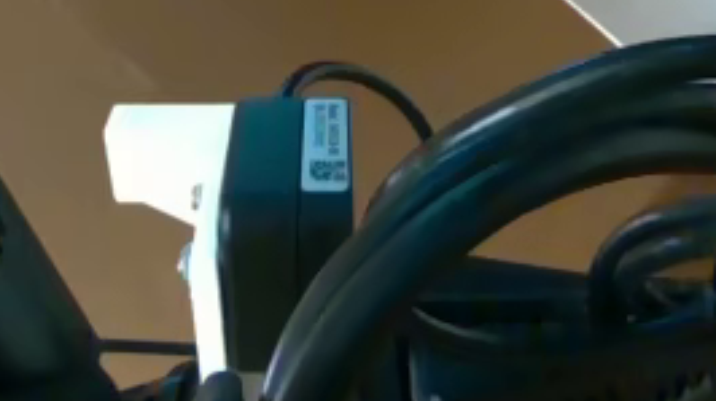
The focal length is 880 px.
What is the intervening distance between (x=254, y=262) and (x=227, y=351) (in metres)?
0.02

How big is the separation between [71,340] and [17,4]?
847 millimetres

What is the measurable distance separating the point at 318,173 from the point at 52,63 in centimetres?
89.2

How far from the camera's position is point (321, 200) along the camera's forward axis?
0.490ft

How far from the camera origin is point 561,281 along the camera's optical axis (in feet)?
0.70

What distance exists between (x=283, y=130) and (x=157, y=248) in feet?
2.78

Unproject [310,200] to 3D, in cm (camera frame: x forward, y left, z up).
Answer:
(14.9, 0.8, 0.0)

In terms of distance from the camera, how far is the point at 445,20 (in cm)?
105.6

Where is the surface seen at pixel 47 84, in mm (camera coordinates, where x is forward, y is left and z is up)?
(961, 354, 131)

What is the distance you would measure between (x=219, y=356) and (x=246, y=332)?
1.0 cm

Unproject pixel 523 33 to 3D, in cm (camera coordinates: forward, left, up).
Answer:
(107.4, -19.9, 20.5)

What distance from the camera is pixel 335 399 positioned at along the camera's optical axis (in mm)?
88

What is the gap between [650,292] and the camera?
7.92 inches

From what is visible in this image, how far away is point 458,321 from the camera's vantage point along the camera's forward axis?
20.7cm

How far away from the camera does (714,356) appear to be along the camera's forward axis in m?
0.20

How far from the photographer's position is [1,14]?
3.133ft

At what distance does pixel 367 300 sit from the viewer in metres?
0.09

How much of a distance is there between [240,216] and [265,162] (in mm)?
12
